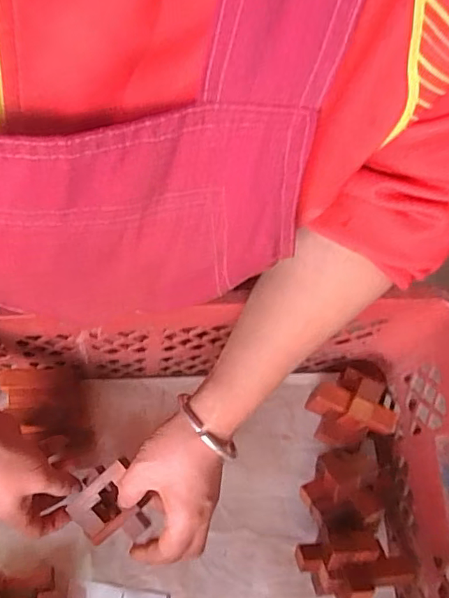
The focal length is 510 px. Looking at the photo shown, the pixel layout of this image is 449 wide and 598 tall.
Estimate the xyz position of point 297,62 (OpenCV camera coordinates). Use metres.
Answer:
(0.021, -0.079, 0.217)

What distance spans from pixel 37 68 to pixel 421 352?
0.420 m

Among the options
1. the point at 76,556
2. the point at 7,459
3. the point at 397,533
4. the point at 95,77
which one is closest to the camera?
the point at 95,77

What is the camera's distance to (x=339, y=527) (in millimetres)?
477

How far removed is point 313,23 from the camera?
0.210 meters

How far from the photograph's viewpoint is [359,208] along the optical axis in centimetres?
36.7

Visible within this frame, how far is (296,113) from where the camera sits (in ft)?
0.753

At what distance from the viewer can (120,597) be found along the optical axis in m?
0.459

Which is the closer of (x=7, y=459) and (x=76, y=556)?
(x=7, y=459)

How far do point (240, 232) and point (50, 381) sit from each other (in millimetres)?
331

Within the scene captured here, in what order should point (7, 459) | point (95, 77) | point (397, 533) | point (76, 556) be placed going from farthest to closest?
point (397, 533) → point (76, 556) → point (7, 459) → point (95, 77)

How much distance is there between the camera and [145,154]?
0.222m

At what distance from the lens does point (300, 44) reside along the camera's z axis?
0.700 feet

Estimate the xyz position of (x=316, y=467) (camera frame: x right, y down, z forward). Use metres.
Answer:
(0.095, 0.184, 0.546)

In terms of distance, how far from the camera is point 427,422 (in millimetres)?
495

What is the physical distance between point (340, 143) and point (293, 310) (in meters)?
0.142

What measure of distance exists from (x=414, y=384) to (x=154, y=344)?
0.812ft

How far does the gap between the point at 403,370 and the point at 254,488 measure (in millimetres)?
186

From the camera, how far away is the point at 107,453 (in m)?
0.516

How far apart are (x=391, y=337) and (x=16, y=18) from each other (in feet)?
1.493

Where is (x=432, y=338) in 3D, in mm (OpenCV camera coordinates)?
(175, 46, 502)

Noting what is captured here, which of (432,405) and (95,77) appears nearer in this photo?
(95,77)
